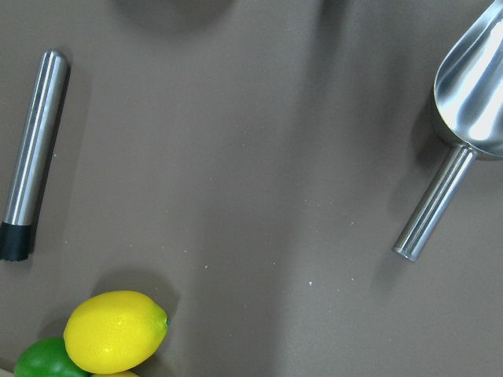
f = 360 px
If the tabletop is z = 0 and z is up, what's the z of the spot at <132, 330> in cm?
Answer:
5.2
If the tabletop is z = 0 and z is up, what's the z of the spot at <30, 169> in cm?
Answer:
1.9
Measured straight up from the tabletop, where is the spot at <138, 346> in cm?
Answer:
5.0
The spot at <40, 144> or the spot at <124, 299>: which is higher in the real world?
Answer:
spot at <124, 299>
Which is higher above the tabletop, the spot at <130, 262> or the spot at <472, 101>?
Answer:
spot at <472, 101>
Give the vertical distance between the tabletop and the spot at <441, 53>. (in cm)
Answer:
0.0
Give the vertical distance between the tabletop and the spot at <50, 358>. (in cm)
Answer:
4.1
